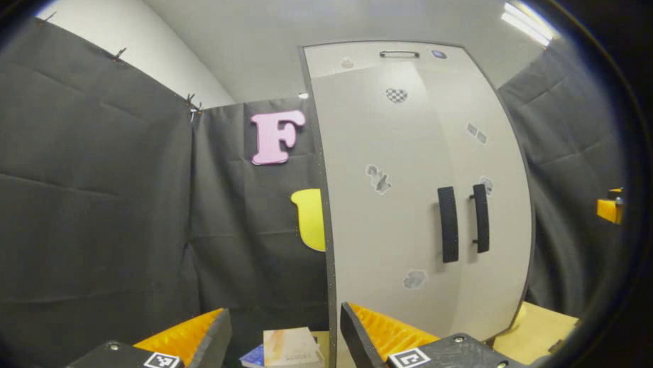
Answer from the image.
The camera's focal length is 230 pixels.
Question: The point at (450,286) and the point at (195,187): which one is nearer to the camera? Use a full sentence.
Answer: In the comparison between the point at (450,286) and the point at (195,187), the closer to the camera is the point at (450,286).

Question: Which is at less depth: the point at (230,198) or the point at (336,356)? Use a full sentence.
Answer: Out of the point at (230,198) and the point at (336,356), closest to the camera is the point at (336,356).

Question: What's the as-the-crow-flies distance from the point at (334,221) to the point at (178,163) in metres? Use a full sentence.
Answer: The distance from the point at (334,221) to the point at (178,163) is 1.049 m.

